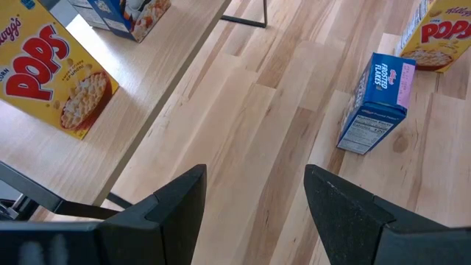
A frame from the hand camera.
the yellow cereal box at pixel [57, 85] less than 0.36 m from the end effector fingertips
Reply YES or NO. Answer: YES
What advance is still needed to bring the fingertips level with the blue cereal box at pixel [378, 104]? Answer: 0.134 m
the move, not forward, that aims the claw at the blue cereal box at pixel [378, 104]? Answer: right by 0.129 m; up by 0.004 m
